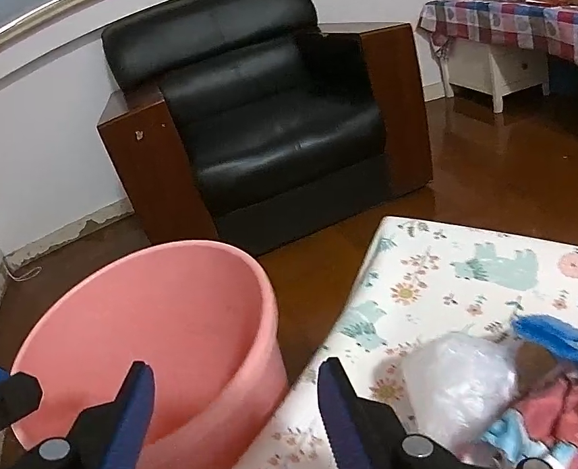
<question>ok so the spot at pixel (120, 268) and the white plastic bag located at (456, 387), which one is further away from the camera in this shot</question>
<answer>spot at pixel (120, 268)</answer>
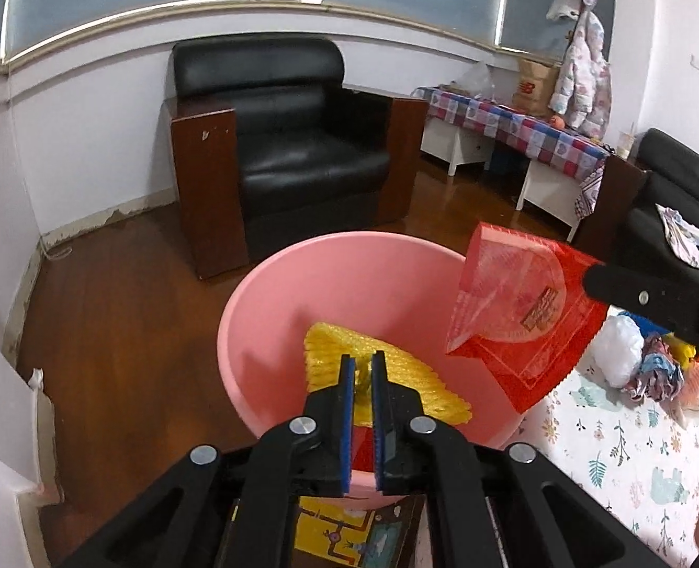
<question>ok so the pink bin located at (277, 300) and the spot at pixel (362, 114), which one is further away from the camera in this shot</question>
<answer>spot at pixel (362, 114)</answer>
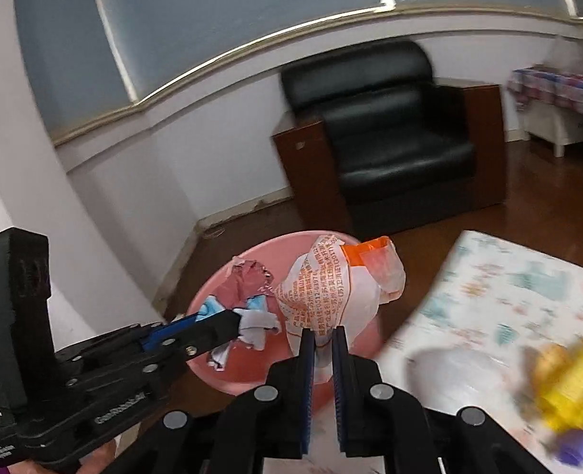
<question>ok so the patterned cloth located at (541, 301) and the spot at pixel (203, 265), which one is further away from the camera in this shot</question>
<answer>spot at pixel (203, 265)</answer>
